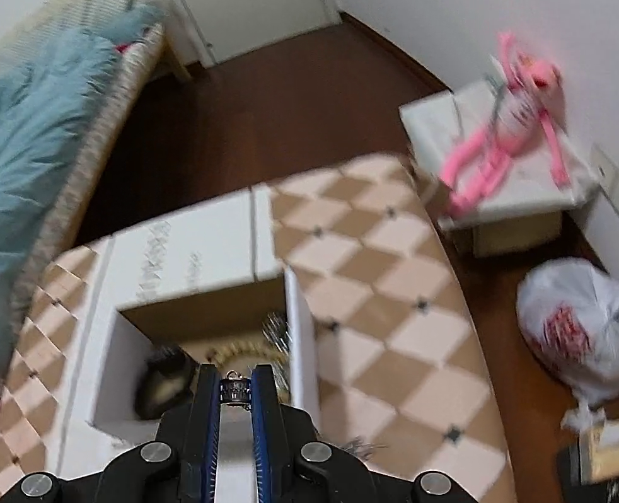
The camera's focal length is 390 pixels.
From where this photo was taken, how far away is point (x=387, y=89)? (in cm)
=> approximately 148.8 cm
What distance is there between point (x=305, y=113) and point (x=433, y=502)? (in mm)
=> approximately 1567 mm
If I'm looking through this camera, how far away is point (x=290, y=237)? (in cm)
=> approximately 43.7 cm
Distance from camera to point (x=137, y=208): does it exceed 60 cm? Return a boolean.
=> true
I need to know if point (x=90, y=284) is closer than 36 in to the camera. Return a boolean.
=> true
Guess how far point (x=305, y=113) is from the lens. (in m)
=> approximately 1.505 m
